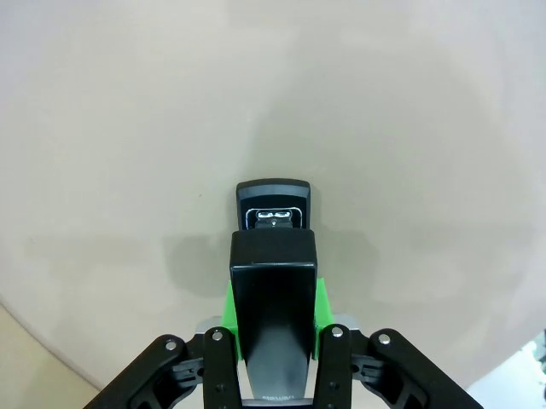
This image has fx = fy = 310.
(1) am i right that point column 445, row 173 is further from camera than the black stapler @ column 273, row 247
Return a boolean.
Solution: True
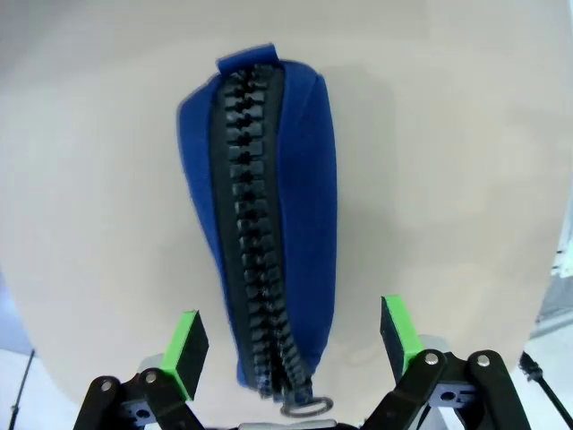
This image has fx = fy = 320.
(2) am i right that the navy pouch @ column 269, row 207 is further from camera than point column 397, row 362
Return a boolean.
Solution: True
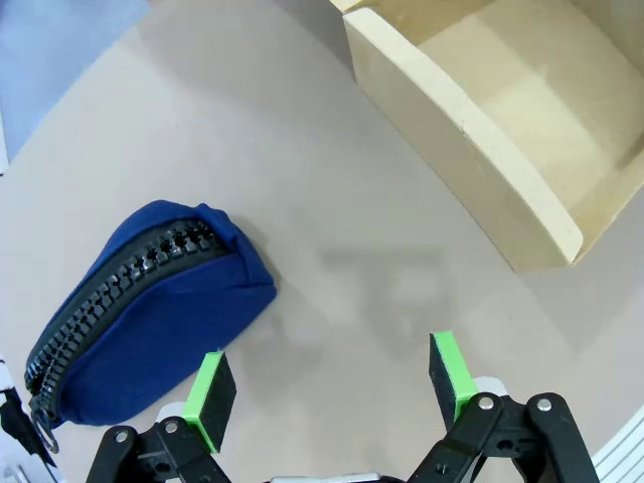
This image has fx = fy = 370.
(3) am i right that point column 573, row 28 is further from camera than the navy-blue zip pouch @ column 151, row 332
Return a boolean.
Solution: True
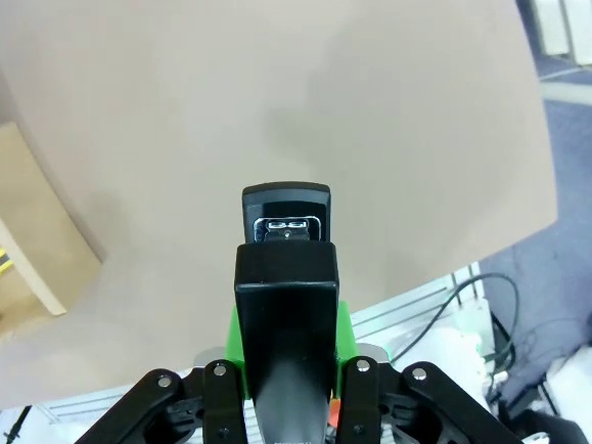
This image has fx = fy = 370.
(4) am i right that point column 122, row 141 is further from camera than the stapler @ column 286, row 264
Return a boolean.
Solution: True
